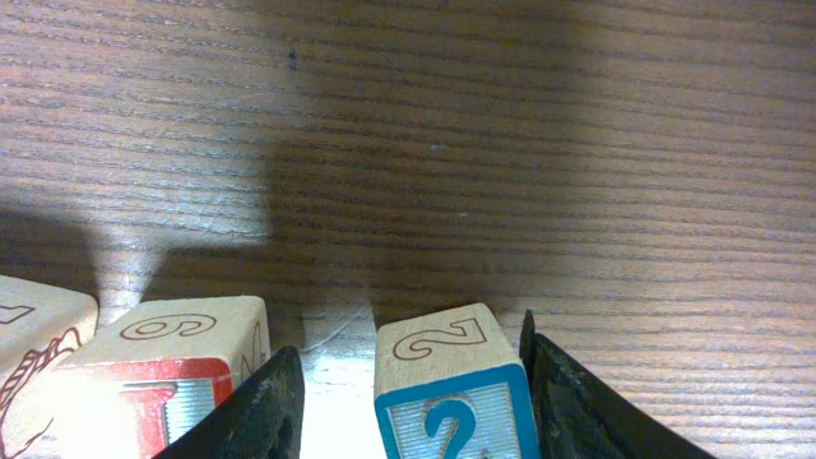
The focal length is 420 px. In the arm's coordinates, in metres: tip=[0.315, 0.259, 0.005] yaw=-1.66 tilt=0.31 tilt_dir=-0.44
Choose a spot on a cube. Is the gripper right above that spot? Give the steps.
Cube: pixel (451, 390)
Spot straight below the gripper: (403, 379)
Gap right in the picture ~ 0.007 m
Gap up in the picture ~ 0.008 m, after correcting for the viewing angle (in raw pixels, the point is below the landing spot)
Picture right, in the arm's axes = (cos(yaw), sin(yaw)) = (cos(-1.66), sin(-1.66)) = (-0.089, -0.996)
Picture up, in the arm's axes = (-sin(yaw), cos(yaw)) = (0.996, -0.089)
Move = gap right * picture right + gap up * picture up = 0.007 * (-0.089, -0.996) + 0.008 * (0.996, -0.089) = (0.007, -0.008) m
Target = tip + move = (0.315, 0.259) + (0.007, -0.008) = (0.322, 0.251) m
Distance to move = sqrt(0.007**2 + (-0.008)**2) = 0.011 m
Lined up (within 0.02 m)? 0.011 < 0.02, so yes
